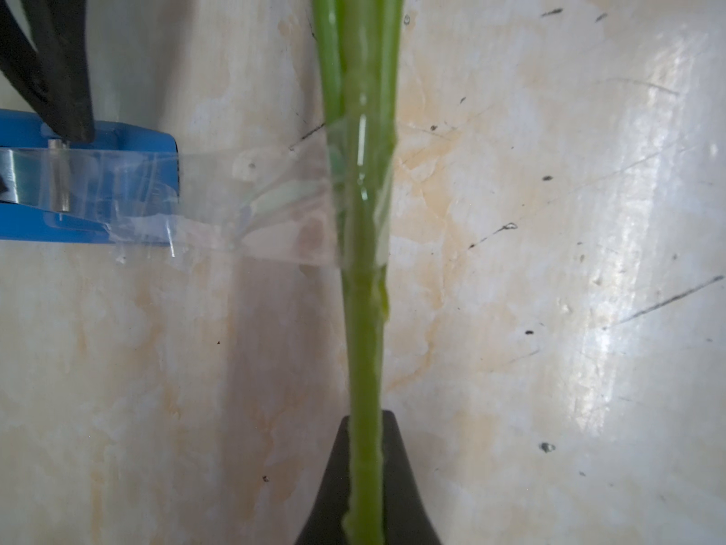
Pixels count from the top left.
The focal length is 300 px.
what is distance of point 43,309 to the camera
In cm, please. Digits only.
19.0
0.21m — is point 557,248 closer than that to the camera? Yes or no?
Yes.
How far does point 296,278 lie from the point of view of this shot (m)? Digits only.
0.136
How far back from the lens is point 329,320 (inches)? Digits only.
5.2
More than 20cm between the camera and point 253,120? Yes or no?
No.
